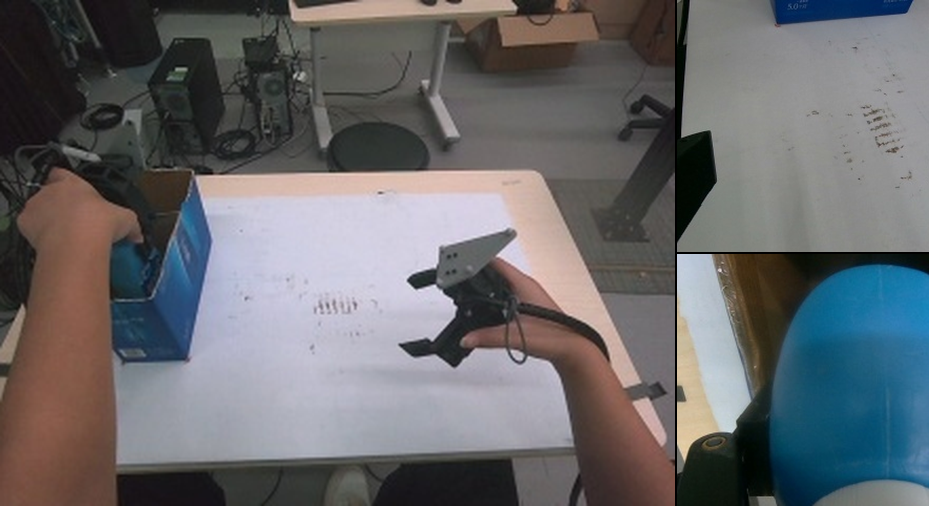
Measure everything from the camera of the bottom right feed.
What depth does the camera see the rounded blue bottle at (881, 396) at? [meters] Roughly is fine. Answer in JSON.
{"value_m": 0.06}
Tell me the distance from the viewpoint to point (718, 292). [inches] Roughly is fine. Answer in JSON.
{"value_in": 11}
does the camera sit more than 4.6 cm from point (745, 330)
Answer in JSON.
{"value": true}
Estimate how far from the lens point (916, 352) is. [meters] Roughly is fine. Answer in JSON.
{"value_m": 0.06}
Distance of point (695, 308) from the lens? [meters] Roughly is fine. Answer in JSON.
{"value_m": 0.28}
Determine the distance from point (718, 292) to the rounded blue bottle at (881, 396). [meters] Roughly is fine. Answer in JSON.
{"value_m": 0.24}
